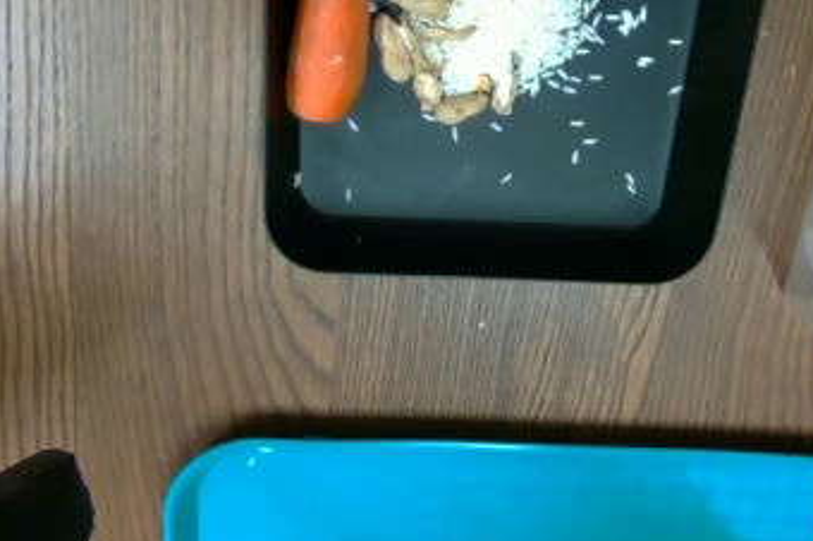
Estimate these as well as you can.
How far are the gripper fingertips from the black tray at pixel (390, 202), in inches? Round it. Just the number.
10
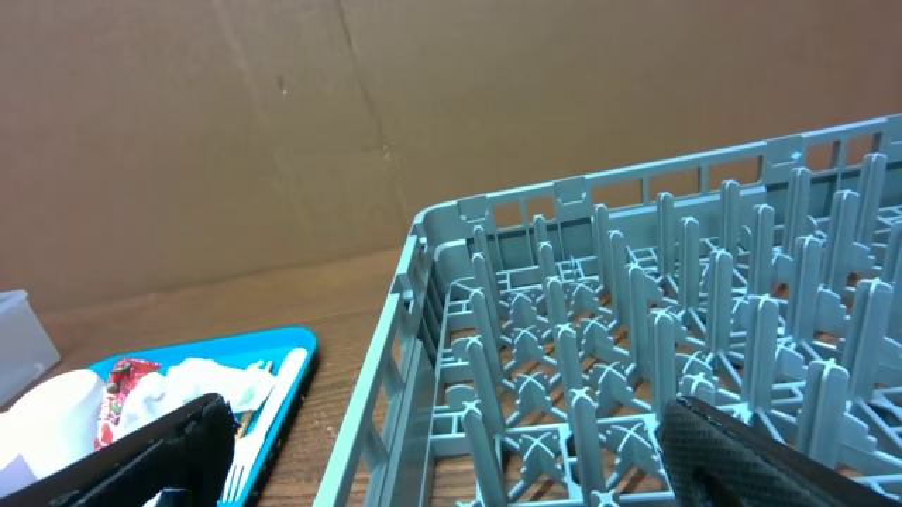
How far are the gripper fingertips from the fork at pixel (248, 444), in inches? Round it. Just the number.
13
